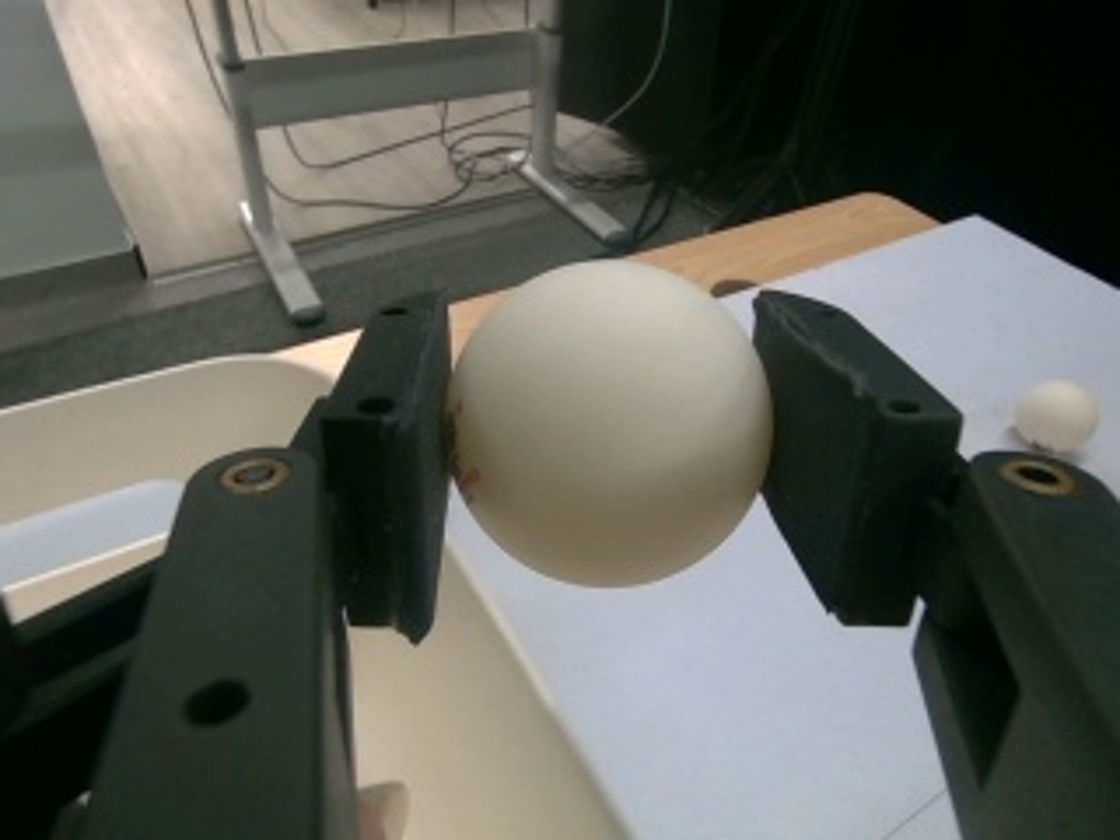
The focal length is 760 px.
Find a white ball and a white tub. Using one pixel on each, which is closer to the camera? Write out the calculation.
White ball: pixel (610, 421), depth ~ 9.9 cm
White tub: pixel (22, 456), depth ~ 20.8 cm
Depths: 9.9 < 20.8
Closer: white ball
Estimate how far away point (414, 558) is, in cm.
8.6
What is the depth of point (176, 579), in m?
0.062
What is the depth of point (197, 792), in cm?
4.5
